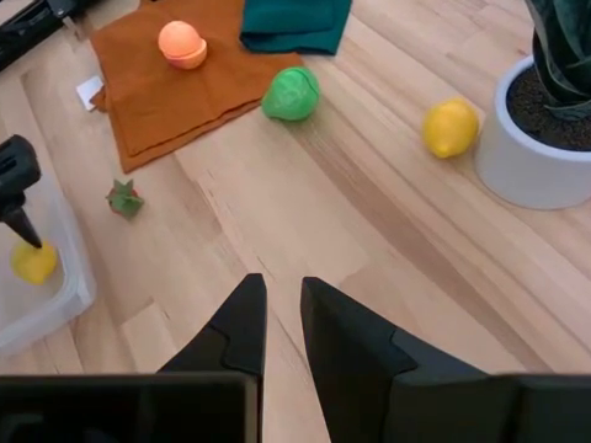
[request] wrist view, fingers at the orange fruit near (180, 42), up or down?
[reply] up
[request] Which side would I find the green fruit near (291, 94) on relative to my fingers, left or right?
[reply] right
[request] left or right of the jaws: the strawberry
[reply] left
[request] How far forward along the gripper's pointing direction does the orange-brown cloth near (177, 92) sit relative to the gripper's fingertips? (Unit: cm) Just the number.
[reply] 40.8
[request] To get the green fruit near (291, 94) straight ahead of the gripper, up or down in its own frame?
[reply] up
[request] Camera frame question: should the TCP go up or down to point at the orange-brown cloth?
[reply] up
